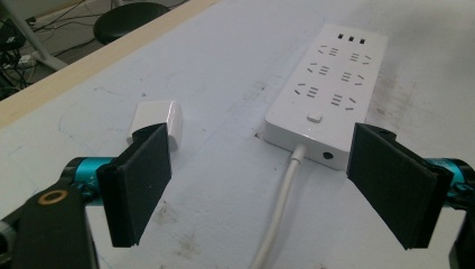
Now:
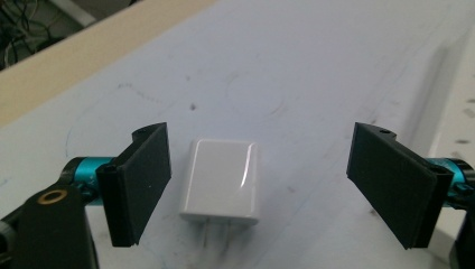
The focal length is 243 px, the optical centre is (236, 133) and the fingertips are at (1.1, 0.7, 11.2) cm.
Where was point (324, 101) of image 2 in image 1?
[231, 81]
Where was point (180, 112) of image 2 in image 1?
[135, 99]
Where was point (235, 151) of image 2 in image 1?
[163, 106]
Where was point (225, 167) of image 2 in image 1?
[157, 116]
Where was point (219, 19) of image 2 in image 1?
[164, 45]
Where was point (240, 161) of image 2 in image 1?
[167, 113]
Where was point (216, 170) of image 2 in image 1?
[151, 118]
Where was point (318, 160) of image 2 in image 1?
[224, 113]
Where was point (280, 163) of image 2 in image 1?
[198, 117]
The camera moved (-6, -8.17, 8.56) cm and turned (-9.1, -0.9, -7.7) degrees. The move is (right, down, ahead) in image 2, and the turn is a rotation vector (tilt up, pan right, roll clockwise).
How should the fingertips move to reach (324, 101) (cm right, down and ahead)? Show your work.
Match in image 1: (231, 81)
Lens distortion: small
Corrected for the turn = (231, 81) rotated by (9.1, 0.9, 7.7) degrees = (245, 39)
Disparity in x = 245 - 324 = -79 px
Pixels from centre = 245 - 236 = 9 px
Depth = (focal length * move right - pixels from centre * move ahead) / disparity = (243 * (-6) - 9 * 8.56) / (-79) = (-1458 - 77.04) / (-79) = -1535.04 / (-79) = 19.4 cm
Right of the camera = (x - centre x) * depth / focal length = (324 - 236) * 19.4 / 243 = 7.0 cm
Down from the camera = (y - centre y) * depth / focal length = (101 - 133) * 19.4 / 243 = -2.6 cm
From the fingertips = (right, down, depth) - fingertips = (7.0, -2.6, 19.4) - (1.1, 0.7, 11.2) = (5.9, -3.3, 8.2) cm
Between the fingers? no
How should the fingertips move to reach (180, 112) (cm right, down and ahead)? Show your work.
Match in image 1: (135, 99)
Lens distortion: small
Corrected for the turn = (135, 99) rotated by (9.1, 0.9, 7.7) degrees = (144, 45)
Disparity in y = 45 - 112 = -67 px
Pixels from centre = 45 - 133 = -88 px
Depth = (focal length * move down - pixels from centre * move ahead) / disparity = (243 * (-8.17) - (-88) * 8.56) / (-67) = (-1985.31 - (-753.28)) / (-67) = -1232.03 / (-67) = 18.4 cm
Right of the camera = (x - centre x) * depth / focal length = (180 - 236) * 18.4 / 243 = -4.2 cm
Down from the camera = (y - centre y) * depth / focal length = (112 - 133) * 18.4 / 243 = -1.6 cm
From the fingertips = (right, down, depth) - fingertips = (-4.2, -1.6, 18.4) - (1.1, 0.7, 11.2) = (-5.3, -2.3, 7.2) cm
Between the fingers? no
